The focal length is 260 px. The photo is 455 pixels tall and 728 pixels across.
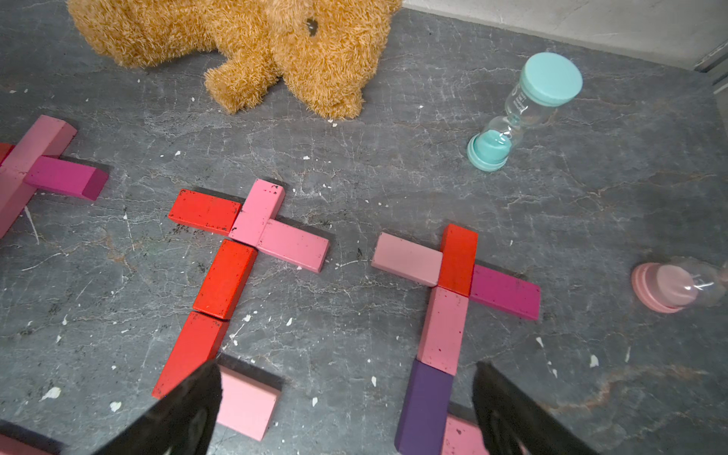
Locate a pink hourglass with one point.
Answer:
(669,288)

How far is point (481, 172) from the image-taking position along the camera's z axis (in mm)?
280

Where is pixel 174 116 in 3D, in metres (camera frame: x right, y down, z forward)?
(-0.198, -0.117, 0.287)

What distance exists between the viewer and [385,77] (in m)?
0.32

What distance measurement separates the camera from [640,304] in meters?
0.24

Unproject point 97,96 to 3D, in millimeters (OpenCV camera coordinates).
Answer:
(-291, -142, 293)

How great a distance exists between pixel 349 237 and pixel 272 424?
0.514ft

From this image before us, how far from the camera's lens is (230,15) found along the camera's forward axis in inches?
10.14

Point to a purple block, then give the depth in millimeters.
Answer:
(426, 406), 195 millimeters

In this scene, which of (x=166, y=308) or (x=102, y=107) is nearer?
(x=166, y=308)

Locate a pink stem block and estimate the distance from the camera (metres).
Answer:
(443, 329), 0.213 metres

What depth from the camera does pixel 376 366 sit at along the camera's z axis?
21.6 cm

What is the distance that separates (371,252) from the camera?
24.7 centimetres

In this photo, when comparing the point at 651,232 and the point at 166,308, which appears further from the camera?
the point at 651,232

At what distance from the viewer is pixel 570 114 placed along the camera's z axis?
12.23 inches

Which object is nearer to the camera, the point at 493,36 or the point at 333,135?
the point at 333,135

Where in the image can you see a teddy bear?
[255, 43]

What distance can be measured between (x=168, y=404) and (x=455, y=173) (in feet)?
0.93

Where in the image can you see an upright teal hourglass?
(523, 110)

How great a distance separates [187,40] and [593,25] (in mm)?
530

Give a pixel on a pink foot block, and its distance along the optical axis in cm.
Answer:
(252, 401), 19.2 cm

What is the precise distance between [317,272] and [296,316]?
1.59 inches

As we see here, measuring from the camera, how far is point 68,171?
24.7cm
